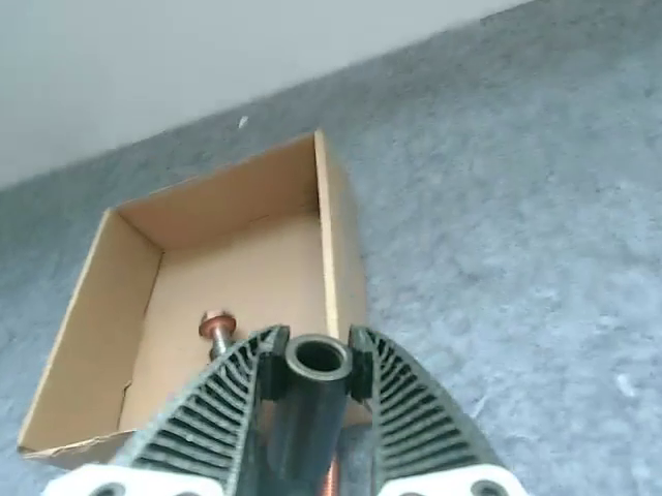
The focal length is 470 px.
From where the camera is, is the surface at <391, 93> the more distant one compared to the surface at <514, 454>? Answer yes or no.
=> Yes
Given 10 in, is the sleeve at <308, 414> nearer the camera than that? Answer yes or no.
=> Yes
How far back from the lens is the surface at <52, 431>?
=> ~8.7 in
What's the distance from my viewpoint to the surface at <507, 24>?
=> ~14.2 in
